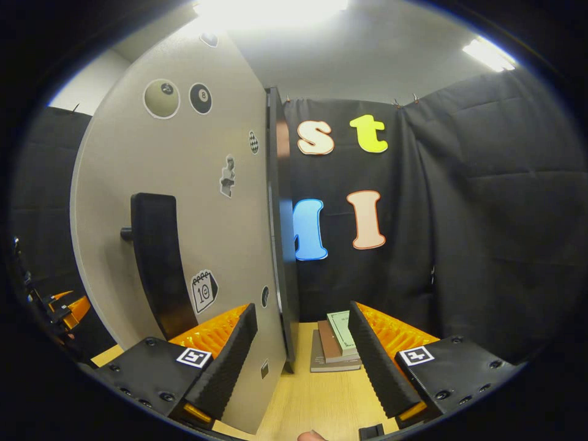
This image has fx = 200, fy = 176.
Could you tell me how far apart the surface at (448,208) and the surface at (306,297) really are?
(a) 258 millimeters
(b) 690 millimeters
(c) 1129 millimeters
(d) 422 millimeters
a
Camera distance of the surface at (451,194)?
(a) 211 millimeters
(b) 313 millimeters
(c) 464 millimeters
a
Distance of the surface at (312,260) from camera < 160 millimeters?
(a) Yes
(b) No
b
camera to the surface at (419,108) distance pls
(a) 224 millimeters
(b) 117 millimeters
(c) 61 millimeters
a
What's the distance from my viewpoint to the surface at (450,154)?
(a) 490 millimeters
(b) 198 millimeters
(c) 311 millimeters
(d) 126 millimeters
b
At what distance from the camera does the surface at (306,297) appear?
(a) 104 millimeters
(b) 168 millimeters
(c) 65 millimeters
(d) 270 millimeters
d
